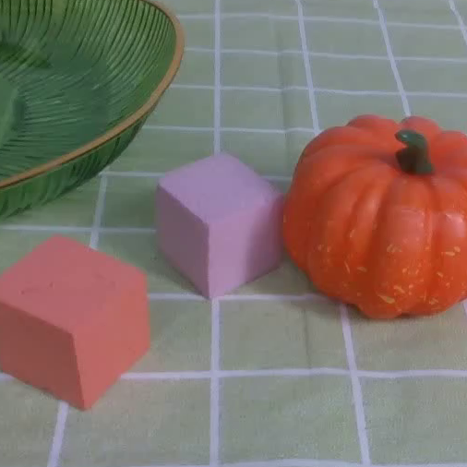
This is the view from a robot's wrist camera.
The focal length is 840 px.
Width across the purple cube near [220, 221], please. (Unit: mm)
52mm wide.
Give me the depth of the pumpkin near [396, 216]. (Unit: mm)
The camera is 277mm from the pumpkin near [396, 216].
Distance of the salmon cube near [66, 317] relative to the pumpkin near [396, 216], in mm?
About 110mm.
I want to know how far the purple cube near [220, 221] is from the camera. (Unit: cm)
Approximately 29.0cm.
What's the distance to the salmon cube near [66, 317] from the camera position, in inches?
Roughly 9.8in.
